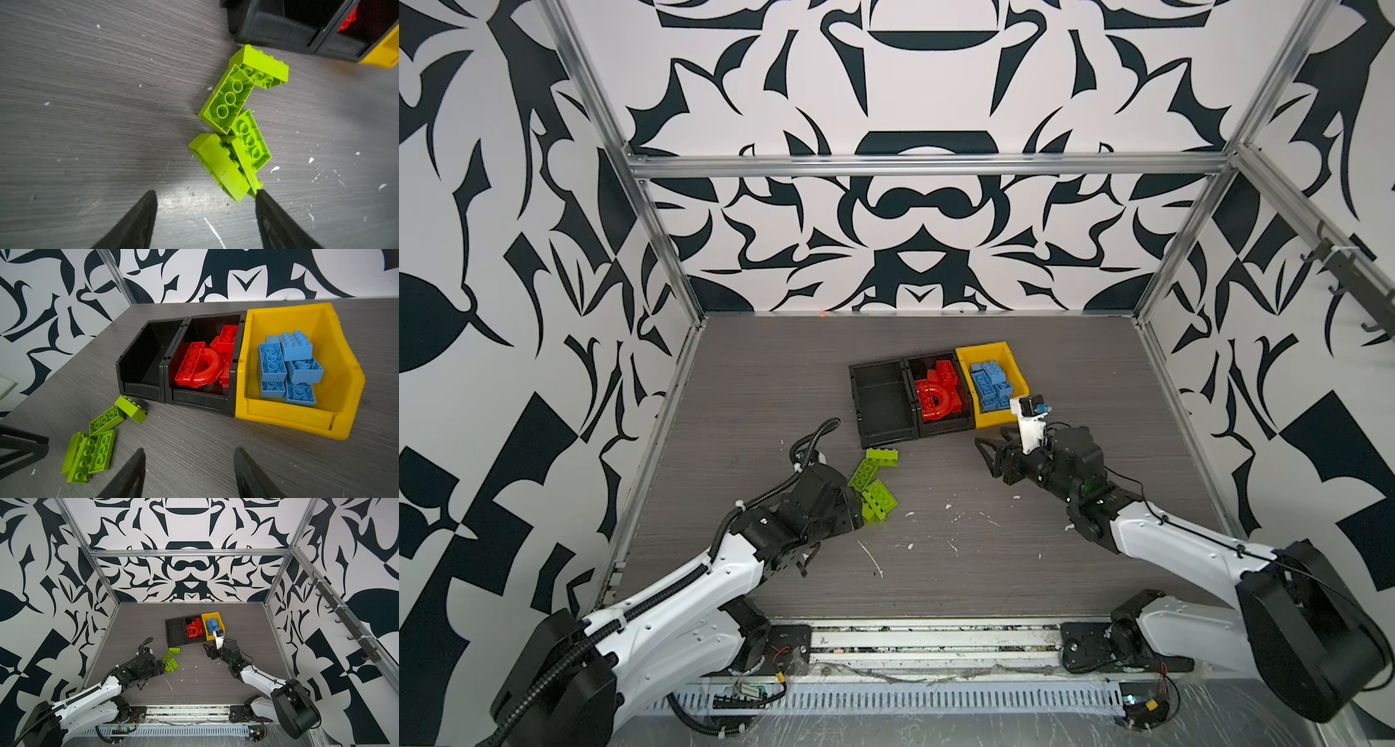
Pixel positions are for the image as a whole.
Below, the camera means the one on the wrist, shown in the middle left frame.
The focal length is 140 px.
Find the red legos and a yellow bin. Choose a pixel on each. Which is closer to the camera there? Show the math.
Red legos: at (200, 365), depth ≈ 27.1 cm
Yellow bin: at (345, 378), depth ≈ 15.0 cm
Comparison: 15.0 < 27.1
Answer: yellow bin
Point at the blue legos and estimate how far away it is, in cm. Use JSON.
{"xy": [305, 376], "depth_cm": 18.5}
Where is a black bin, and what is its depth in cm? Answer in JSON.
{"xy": [140, 389], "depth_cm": 28.0}
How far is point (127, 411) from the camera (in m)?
0.266
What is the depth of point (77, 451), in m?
0.252
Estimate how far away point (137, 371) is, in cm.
33.4
